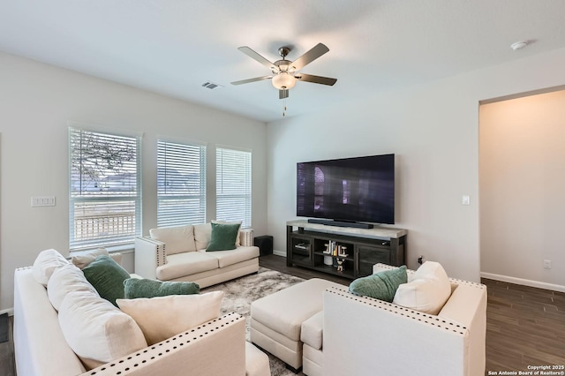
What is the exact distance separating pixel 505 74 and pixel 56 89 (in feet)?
17.6

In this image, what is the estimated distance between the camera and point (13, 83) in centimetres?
294

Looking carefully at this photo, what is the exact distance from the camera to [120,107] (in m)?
3.76

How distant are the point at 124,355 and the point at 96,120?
11.4ft

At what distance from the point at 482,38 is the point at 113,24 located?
3.46 metres

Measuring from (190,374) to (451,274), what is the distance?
3.59m

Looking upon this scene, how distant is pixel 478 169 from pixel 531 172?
117 centimetres

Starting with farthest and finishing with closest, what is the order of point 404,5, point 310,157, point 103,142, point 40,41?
1. point 310,157
2. point 103,142
3. point 40,41
4. point 404,5

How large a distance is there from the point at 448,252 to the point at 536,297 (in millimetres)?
1120

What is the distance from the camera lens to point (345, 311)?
163 cm

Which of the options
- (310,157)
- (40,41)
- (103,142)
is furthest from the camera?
(310,157)

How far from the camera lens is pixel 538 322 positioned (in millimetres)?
2715

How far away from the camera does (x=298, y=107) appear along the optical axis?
188 inches

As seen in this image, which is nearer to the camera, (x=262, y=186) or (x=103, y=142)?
(x=103, y=142)

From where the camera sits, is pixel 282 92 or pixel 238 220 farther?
pixel 238 220

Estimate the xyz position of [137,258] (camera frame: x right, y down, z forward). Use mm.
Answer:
(-2041, 986, 3717)

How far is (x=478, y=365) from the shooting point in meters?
1.58

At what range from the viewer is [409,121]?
3.91m

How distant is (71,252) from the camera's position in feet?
11.0

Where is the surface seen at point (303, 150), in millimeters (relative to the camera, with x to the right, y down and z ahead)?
(407, -736, 5188)

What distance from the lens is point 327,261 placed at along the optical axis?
14.6 ft

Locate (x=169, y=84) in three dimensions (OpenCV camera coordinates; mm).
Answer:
(-1608, -1470, 3748)
